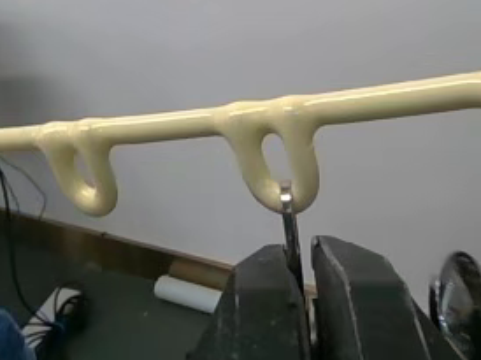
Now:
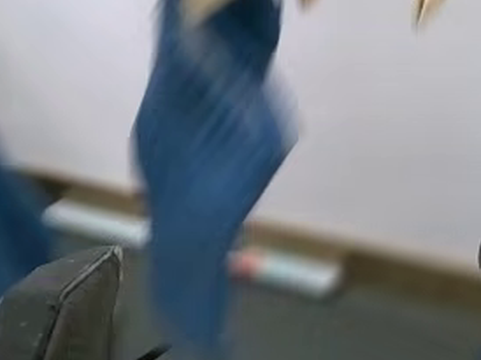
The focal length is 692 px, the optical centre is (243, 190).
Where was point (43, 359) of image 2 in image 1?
on the gripper
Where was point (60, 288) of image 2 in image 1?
on the gripper
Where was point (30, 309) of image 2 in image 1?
on the gripper
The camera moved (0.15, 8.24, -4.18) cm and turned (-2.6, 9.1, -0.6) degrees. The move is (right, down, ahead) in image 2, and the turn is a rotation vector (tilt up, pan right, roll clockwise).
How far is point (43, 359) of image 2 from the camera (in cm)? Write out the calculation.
Same point in image 1: it moves with the camera, so can't triangulate
Depth ≈ 6.9 cm
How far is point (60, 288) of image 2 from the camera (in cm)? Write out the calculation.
Same point in image 1: it moves with the camera, so can't triangulate
Depth ≈ 8.1 cm
